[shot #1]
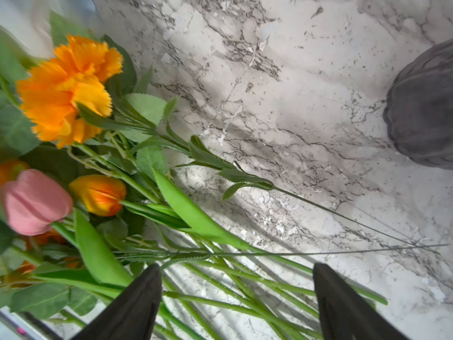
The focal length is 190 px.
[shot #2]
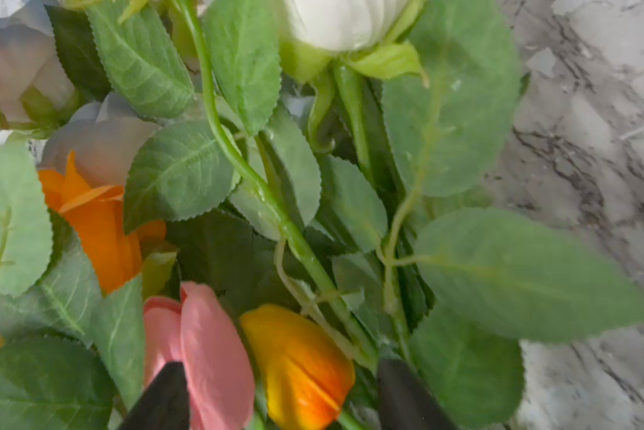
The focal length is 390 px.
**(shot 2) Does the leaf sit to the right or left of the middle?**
left

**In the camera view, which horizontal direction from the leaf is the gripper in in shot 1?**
right

